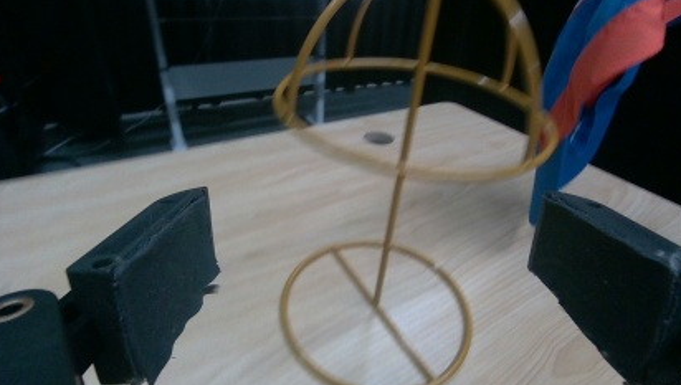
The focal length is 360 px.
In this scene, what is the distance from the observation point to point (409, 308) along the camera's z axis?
30.9 cm

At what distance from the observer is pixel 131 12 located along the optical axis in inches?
65.51

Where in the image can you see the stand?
[402, 175]

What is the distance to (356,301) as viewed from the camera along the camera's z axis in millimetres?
312

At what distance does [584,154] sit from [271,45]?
1994 mm

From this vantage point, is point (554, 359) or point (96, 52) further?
point (96, 52)

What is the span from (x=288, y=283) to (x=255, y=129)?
175.2cm

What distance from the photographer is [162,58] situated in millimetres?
1492

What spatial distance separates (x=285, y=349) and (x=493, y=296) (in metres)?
0.190

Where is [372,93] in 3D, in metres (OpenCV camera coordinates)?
(0.232, -0.720, 2.611)

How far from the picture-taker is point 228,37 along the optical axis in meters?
1.885

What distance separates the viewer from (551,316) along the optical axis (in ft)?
1.017

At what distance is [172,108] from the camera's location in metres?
1.615

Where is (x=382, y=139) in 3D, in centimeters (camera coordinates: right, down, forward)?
(6.8, -8.6, 58.8)

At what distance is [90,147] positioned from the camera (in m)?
1.692

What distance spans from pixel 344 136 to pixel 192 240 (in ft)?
1.704

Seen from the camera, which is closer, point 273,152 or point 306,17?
point 273,152

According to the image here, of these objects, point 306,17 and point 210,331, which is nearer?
point 210,331
